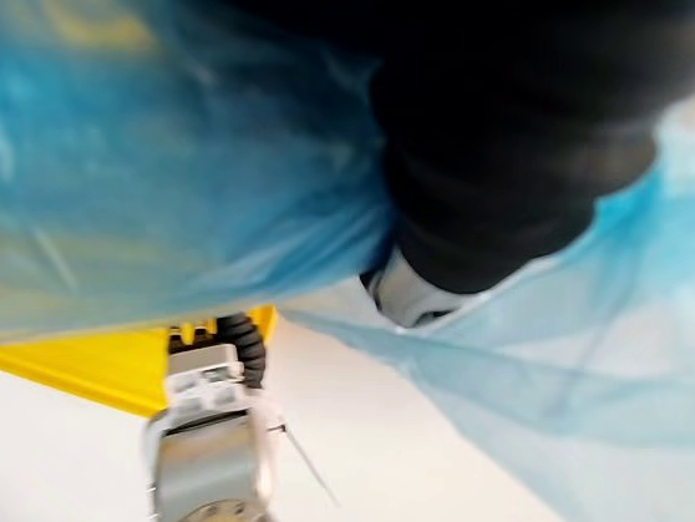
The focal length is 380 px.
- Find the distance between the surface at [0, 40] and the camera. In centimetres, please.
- About 7.7 centimetres.
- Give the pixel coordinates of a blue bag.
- [135, 156]
